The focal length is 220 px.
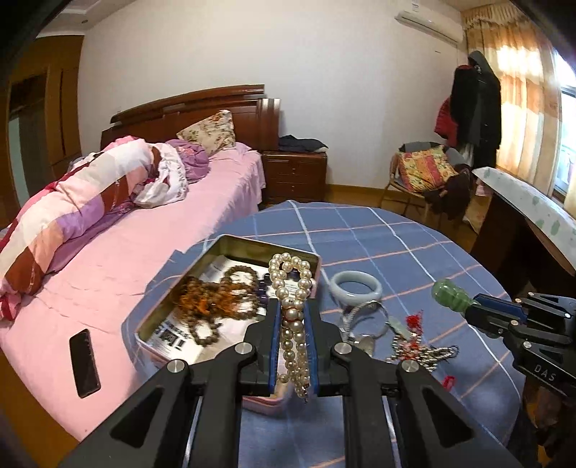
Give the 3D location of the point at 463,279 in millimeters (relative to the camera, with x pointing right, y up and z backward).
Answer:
(310, -56, -304)

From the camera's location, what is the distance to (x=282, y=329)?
118 mm

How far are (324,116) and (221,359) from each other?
7.098 feet

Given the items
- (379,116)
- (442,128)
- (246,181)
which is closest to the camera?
(246,181)

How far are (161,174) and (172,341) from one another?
3.192 feet

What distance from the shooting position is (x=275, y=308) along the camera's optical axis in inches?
4.20

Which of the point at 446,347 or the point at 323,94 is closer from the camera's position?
the point at 446,347

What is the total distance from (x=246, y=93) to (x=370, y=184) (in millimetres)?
1526

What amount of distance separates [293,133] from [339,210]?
1.72m

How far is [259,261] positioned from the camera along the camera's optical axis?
323mm

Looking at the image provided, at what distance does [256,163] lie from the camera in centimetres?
150.5

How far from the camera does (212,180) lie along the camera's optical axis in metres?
1.14

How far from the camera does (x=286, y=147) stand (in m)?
1.74

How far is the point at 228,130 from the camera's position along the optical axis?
154.8 centimetres

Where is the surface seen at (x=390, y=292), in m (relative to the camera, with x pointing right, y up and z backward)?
(0.146, -0.064, -0.295)

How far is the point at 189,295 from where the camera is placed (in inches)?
9.00

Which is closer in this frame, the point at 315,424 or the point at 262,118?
the point at 315,424

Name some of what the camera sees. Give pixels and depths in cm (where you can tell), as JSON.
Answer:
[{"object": "open pink tin", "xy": [230, 242], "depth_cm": 31.6}, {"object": "white pearl necklace", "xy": [292, 288]}, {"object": "pale jade bangle", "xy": [356, 286]}, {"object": "phone", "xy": [85, 362]}, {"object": "pink bed", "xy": [119, 252], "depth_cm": 56.1}]
